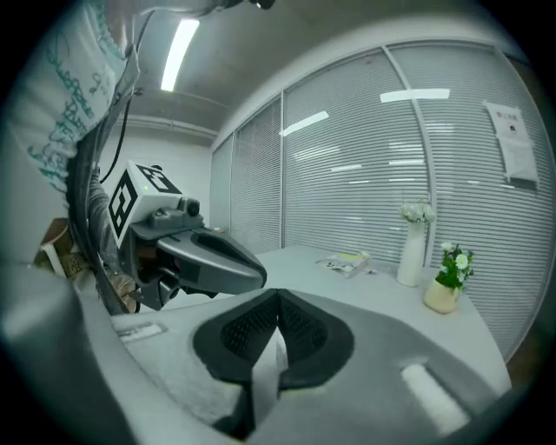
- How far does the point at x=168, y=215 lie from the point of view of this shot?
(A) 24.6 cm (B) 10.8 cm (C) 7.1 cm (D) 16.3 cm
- (B) 10.8 cm
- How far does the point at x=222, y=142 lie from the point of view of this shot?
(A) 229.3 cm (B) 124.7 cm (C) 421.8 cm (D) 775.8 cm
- (A) 229.3 cm
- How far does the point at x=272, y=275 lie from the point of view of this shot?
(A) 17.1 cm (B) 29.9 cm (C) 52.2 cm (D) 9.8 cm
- (C) 52.2 cm
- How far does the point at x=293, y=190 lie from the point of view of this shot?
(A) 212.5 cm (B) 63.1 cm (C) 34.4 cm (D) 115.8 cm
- (D) 115.8 cm
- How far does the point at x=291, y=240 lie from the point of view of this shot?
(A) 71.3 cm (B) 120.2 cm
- (B) 120.2 cm
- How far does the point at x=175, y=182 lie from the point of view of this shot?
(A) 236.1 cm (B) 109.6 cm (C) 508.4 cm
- (A) 236.1 cm
